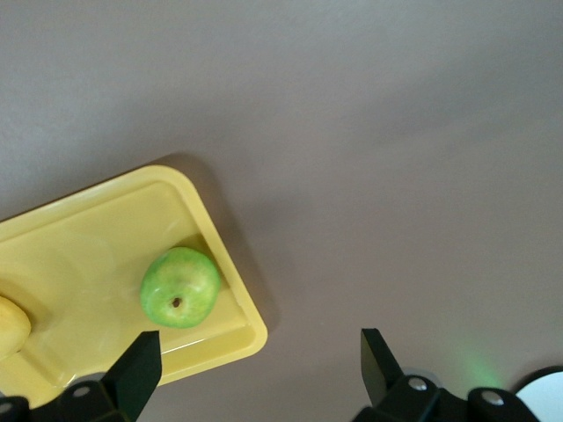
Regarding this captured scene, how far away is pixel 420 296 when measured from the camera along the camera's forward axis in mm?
450

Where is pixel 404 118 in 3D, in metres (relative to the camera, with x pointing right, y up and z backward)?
(0.123, 0.096, -0.345)

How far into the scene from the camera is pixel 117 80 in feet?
1.008

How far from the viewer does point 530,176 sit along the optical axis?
0.387 metres

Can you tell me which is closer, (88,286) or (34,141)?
(34,141)

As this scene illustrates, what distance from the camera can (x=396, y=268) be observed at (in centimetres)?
42.6

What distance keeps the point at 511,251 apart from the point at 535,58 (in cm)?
22.8

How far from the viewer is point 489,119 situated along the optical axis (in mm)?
353

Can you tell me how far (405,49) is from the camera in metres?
0.318

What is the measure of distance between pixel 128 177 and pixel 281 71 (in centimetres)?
17.2

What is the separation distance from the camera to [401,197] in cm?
38.4

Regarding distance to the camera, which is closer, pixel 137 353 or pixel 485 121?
pixel 137 353

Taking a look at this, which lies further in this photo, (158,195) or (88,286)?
(88,286)

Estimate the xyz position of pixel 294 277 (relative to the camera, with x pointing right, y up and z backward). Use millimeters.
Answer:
(13, -80, -418)

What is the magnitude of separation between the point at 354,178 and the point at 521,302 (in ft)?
1.050

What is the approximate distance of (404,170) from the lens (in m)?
0.370

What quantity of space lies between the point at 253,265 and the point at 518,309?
382 mm

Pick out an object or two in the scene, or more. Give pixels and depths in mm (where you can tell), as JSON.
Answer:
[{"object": "apple", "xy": [180, 287], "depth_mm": 326}, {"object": "potato", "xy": [10, 328]}]
